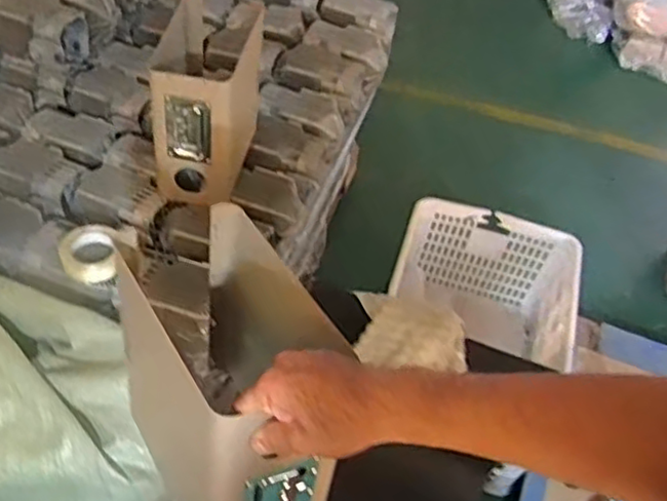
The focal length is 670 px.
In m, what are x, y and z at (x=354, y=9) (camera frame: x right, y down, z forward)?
(0.043, -0.624, 1.860)

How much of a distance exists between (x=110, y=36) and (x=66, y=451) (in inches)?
42.16

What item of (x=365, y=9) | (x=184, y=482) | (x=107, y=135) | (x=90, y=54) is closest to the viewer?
(x=184, y=482)

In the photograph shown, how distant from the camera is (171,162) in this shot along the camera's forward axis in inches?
48.59

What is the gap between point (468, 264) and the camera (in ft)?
6.438

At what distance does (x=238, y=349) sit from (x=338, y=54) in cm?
107.2

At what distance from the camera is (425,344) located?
996 mm

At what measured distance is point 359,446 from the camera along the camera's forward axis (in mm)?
477

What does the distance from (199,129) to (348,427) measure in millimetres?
821

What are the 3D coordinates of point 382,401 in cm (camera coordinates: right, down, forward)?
(3.3, 10.6, 47.2)

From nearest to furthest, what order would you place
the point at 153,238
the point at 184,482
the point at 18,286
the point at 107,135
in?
1. the point at 184,482
2. the point at 18,286
3. the point at 153,238
4. the point at 107,135

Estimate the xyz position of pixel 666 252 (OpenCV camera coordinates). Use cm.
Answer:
(104.0, 1.6, 231.9)

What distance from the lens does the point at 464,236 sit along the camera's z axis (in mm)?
1918

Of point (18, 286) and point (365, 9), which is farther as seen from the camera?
point (365, 9)

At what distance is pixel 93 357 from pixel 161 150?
403mm

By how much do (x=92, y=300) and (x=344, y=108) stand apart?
784mm

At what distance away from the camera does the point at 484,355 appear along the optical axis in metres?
0.988

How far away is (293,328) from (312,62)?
3.608 feet

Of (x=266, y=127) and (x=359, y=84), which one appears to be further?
(x=359, y=84)

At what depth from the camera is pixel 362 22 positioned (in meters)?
1.854

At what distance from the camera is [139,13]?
1706 mm

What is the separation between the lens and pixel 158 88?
1112mm

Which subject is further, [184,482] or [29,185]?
[29,185]
